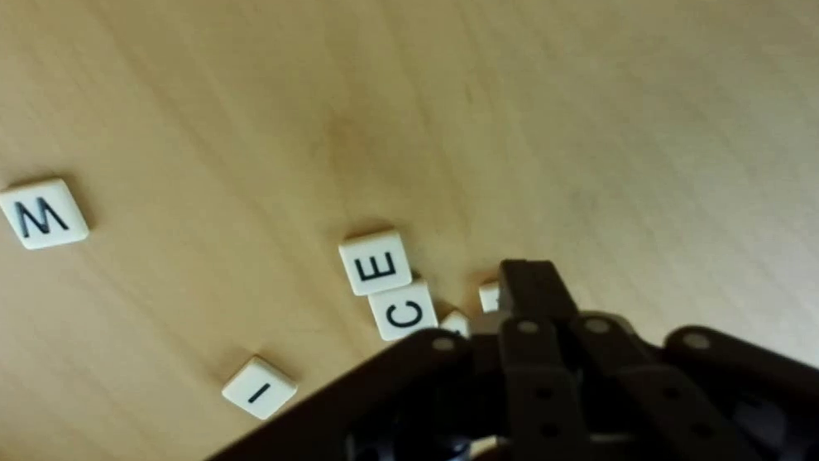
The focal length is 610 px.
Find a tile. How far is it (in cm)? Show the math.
Location: (37, 204)
Endpoints: (27, 184), (58, 244)
Span in the image = sqrt((58 - 27)^2 + (244 - 184)^2) = 68 px
Actual span ≈ 1.9 cm
Depth = focal length * actual span / span in the image = 610 * 1.9 / 68 = 17.0 cm
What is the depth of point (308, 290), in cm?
19.1
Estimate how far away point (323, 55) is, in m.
0.158
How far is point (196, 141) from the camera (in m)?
0.168
